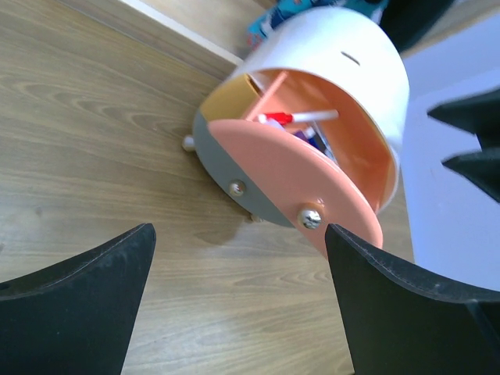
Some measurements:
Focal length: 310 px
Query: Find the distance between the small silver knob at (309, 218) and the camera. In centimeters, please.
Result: 26.0 cm.
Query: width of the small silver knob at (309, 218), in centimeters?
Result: 2.0 cm.
